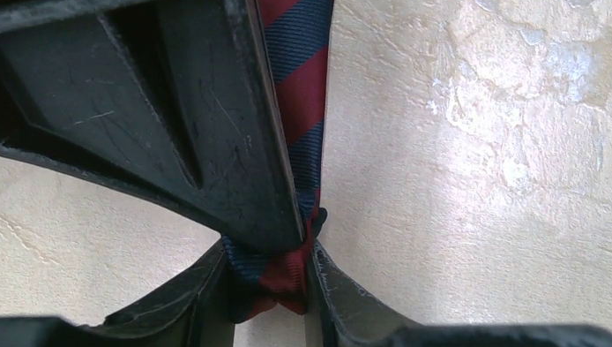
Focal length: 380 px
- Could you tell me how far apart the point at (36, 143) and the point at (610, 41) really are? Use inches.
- Just about 7.6 in.
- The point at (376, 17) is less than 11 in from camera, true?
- yes
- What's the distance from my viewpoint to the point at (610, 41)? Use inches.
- Looks like 5.9 in.
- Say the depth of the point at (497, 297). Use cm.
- About 14.8 cm.
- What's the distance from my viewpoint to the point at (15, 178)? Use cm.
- Roughly 16.6 cm.
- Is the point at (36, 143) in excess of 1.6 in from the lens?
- yes
